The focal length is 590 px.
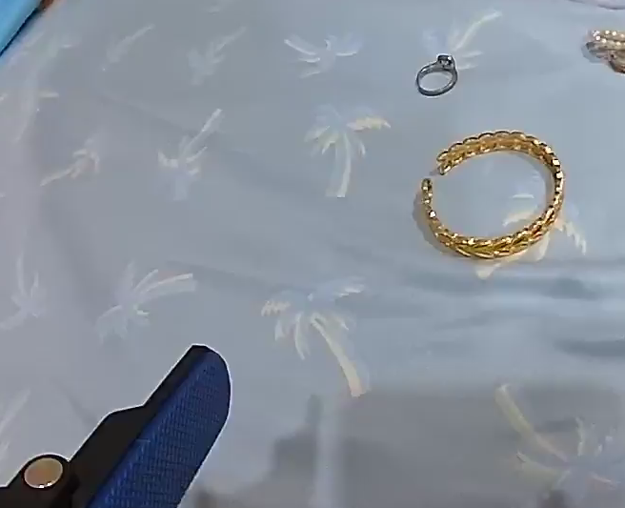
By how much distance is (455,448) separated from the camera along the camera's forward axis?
17.7 cm

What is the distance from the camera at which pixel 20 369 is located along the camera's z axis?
263 mm

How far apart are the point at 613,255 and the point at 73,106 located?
0.354 m

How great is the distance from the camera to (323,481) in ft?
0.614

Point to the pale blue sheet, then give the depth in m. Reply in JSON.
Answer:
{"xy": [82, 146], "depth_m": 0.349}

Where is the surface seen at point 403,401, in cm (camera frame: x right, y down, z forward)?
(2.9, 5.0, 19.2)

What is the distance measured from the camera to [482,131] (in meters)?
0.246

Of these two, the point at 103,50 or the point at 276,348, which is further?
the point at 103,50

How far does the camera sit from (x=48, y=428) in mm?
238

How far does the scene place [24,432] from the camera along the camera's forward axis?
0.242m

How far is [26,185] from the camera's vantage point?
34.8cm

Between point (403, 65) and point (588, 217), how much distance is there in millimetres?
134

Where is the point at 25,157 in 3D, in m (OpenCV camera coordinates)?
(-0.202, -0.057, 0.368)

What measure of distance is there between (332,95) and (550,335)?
0.555ft

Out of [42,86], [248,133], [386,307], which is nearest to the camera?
[386,307]

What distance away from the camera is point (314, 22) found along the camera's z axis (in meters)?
0.340

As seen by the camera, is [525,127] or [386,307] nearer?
[386,307]

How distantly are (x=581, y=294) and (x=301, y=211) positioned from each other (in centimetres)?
12.4
